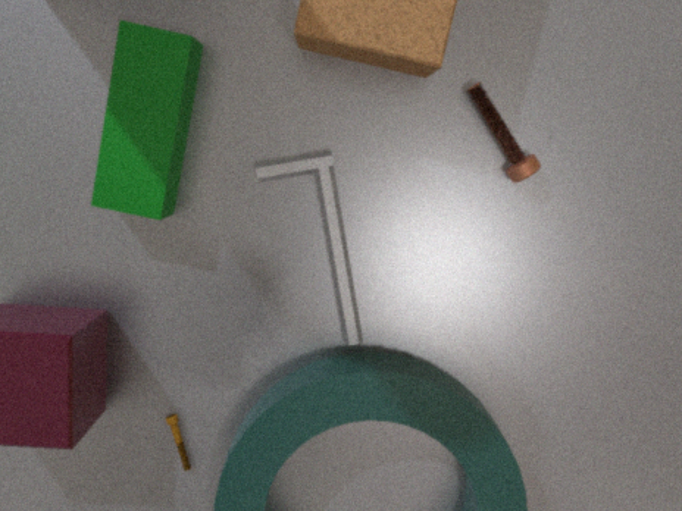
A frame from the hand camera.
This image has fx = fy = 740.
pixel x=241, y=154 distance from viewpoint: 26.2 cm.
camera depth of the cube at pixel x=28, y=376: 23.4 cm.
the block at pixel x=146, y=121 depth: 23.9 cm.
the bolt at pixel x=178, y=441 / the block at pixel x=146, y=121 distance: 11.8 cm.
